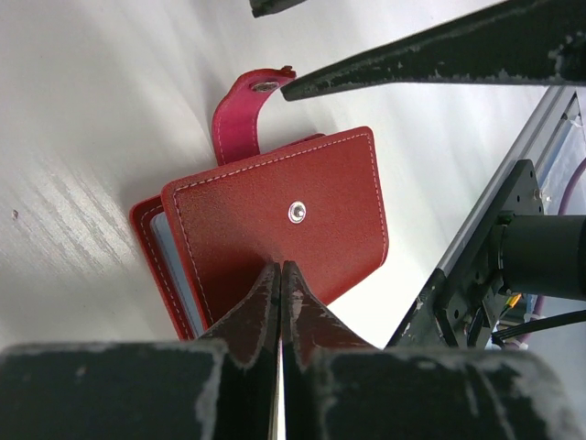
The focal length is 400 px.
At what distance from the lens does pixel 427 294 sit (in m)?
0.266

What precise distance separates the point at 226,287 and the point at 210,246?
1.6 cm

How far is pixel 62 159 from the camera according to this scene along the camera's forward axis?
123 mm

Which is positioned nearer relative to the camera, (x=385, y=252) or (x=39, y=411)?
(x=39, y=411)

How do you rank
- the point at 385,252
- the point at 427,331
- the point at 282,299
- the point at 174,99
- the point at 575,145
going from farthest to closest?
the point at 575,145 → the point at 427,331 → the point at 385,252 → the point at 174,99 → the point at 282,299

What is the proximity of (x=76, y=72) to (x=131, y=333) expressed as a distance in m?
0.089

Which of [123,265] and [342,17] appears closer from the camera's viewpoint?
[123,265]

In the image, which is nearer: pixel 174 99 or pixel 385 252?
pixel 174 99

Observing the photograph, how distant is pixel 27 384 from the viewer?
0.031 m

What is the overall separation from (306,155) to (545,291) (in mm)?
238

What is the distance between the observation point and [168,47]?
0.146m

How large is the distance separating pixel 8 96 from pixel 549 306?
0.465m

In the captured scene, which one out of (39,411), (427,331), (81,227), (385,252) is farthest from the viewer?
(427,331)

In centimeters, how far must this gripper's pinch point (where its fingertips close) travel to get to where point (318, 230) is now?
2.5

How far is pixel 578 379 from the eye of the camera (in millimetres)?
503

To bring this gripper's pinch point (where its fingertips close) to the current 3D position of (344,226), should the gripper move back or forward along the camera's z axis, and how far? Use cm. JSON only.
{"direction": "forward", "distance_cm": 2.4}

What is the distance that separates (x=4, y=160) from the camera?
11.3 centimetres

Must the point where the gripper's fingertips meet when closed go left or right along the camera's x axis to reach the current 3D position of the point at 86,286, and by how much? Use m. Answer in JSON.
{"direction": "left", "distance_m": 0.063}

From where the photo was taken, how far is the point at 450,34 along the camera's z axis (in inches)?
3.27

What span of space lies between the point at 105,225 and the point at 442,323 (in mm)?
228

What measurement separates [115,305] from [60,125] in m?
0.062

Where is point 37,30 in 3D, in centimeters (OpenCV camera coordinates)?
(-7.8, -5.8, 11.9)

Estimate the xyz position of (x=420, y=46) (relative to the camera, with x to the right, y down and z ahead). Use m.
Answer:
(0.028, -0.038, 0.086)

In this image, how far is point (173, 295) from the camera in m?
0.144

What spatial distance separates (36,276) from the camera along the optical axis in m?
0.119

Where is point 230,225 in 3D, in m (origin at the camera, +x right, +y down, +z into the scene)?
(-0.021, 0.002, 0.135)

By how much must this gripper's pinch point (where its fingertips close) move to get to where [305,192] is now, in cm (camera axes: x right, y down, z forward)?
(0.9, -3.0, 0.8)
